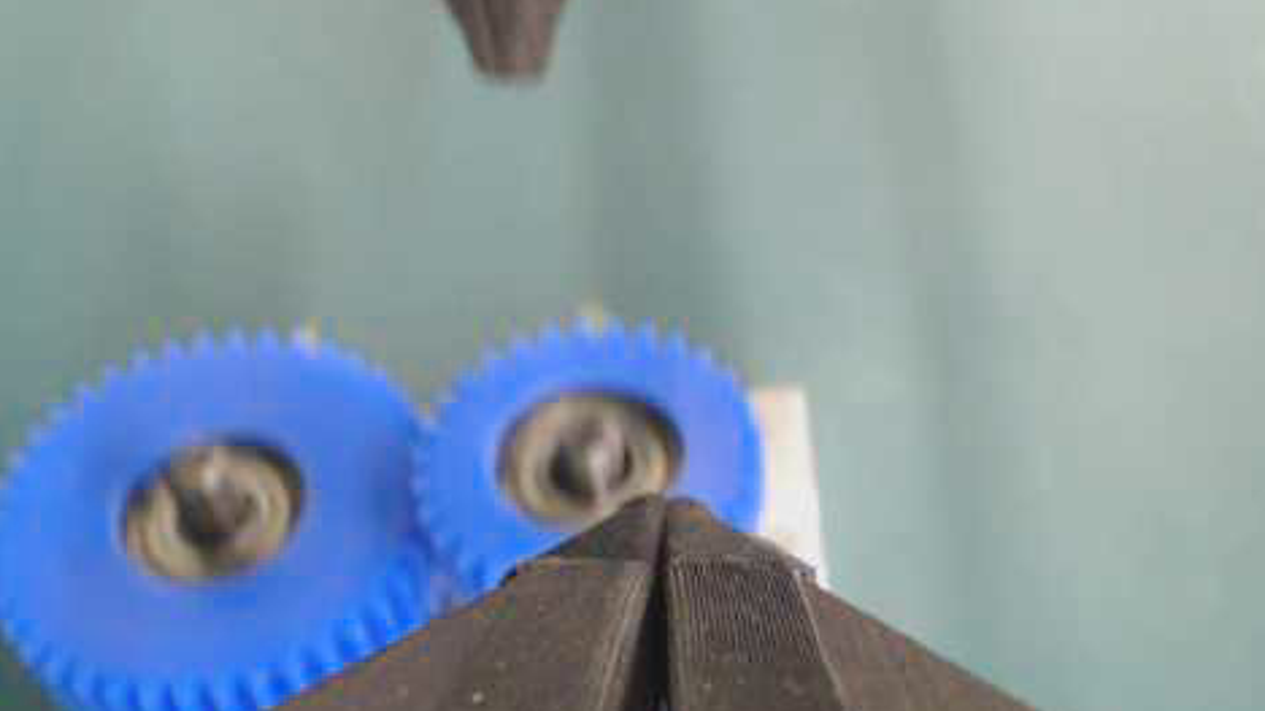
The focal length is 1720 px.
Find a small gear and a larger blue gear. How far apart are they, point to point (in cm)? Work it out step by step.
Small gear: at (590, 414), depth ≈ 29.5 cm
Larger blue gear: at (166, 663), depth ≈ 27.8 cm
Gap in the image plane ≈ 7.9 cm
Depth gap = 29.5 − 27.8 = 1.7 cm
Straight-line distance = √(gap in the image plane² + depth gap²) = √(7.9² + 1.7²) = 8.1 cm
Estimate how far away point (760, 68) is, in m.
0.459
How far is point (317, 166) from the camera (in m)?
0.442
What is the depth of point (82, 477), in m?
0.305
